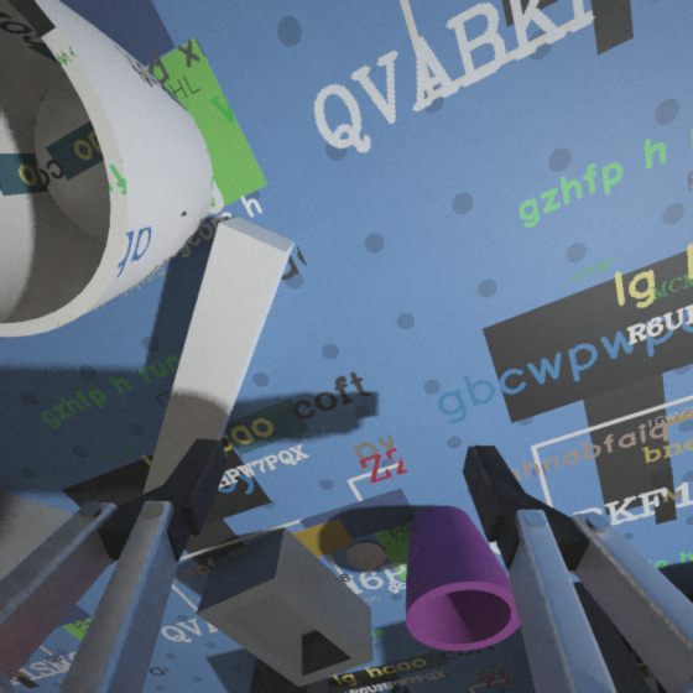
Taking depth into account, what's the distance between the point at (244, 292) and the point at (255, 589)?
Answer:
14 centimeters
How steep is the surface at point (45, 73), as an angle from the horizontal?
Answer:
82 deg
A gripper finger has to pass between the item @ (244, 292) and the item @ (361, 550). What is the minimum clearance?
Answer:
8 centimeters
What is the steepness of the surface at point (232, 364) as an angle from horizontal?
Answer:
0 deg
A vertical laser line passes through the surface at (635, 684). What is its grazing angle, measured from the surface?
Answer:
0 deg
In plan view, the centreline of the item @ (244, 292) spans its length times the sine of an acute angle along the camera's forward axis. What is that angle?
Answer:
66 deg
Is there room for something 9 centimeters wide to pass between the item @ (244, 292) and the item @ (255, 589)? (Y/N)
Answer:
N
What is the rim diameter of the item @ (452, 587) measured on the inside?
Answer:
4 centimeters
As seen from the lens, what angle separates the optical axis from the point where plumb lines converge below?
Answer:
25 deg
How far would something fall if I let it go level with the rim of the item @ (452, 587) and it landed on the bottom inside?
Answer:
4 centimeters
